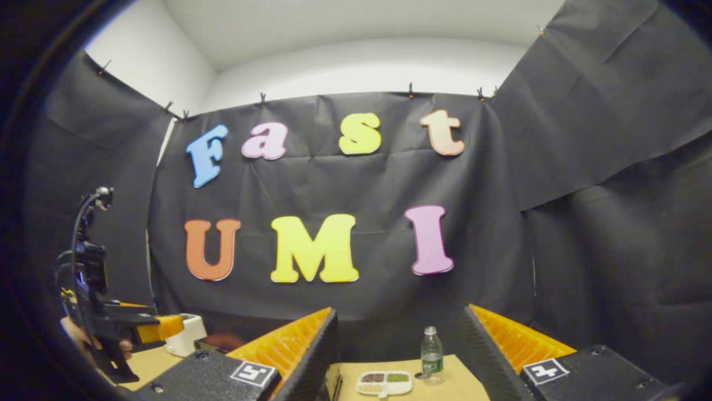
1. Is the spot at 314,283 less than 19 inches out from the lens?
No.
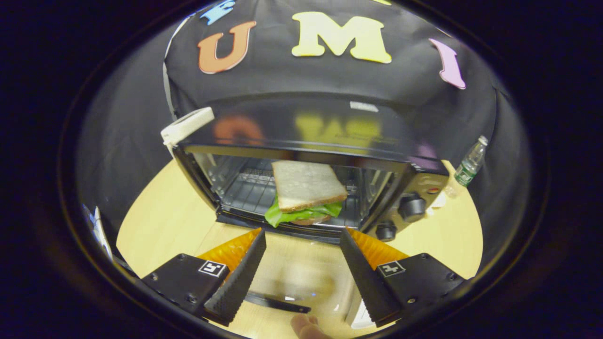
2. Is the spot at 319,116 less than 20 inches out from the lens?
Yes.
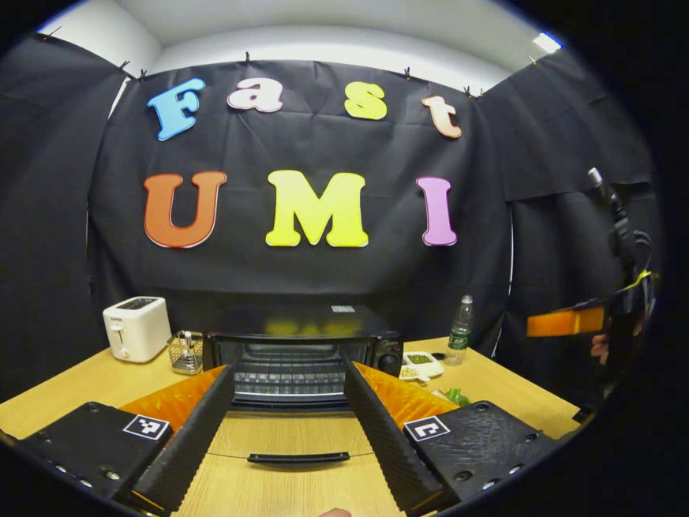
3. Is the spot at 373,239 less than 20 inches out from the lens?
No.
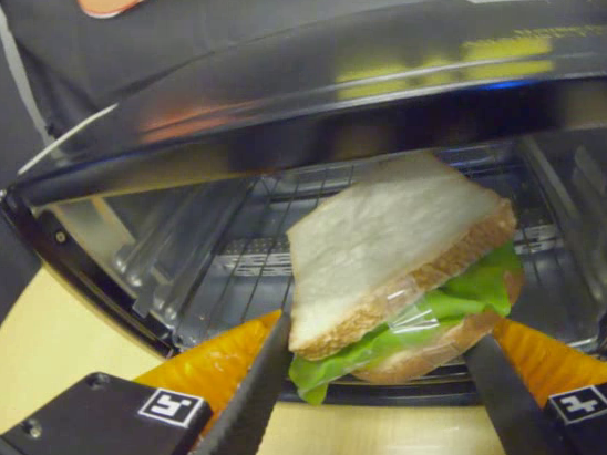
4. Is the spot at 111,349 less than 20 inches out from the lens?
Yes.
